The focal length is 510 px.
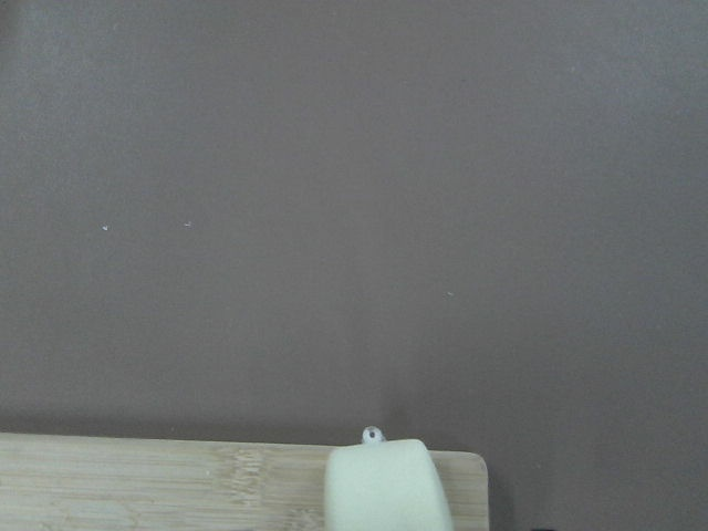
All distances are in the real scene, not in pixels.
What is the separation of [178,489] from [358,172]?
14.3 centimetres

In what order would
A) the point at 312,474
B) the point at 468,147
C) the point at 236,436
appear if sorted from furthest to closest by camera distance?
1. the point at 468,147
2. the point at 236,436
3. the point at 312,474

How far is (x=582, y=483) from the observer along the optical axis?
195mm

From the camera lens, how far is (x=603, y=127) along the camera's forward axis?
8.91 inches

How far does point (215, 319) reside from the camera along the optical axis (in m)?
0.213

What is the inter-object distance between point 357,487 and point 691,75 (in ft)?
0.748

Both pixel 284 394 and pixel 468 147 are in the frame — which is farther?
pixel 468 147

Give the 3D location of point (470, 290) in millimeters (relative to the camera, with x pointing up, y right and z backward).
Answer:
(-9, 48, -212)

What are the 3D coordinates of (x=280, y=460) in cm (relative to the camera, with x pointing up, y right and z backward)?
(-6.8, -2.6, -18.2)

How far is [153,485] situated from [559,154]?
0.685 feet

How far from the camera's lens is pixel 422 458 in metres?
0.155

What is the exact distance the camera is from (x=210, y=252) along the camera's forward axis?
0.220m

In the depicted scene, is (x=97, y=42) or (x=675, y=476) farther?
(x=97, y=42)

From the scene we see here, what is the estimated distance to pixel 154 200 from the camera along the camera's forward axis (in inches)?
8.89

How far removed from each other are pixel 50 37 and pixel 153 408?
0.606 feet

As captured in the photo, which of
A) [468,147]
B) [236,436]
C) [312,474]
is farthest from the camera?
[468,147]

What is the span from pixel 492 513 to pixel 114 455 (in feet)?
0.463

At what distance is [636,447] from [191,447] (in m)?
0.167

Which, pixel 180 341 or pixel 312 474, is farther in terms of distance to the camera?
pixel 180 341

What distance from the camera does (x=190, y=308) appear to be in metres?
0.215

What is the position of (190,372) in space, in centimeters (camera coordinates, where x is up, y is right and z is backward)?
(-4.2, -6.6, -20.9)

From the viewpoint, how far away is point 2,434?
19.1cm

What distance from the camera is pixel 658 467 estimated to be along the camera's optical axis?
195 mm
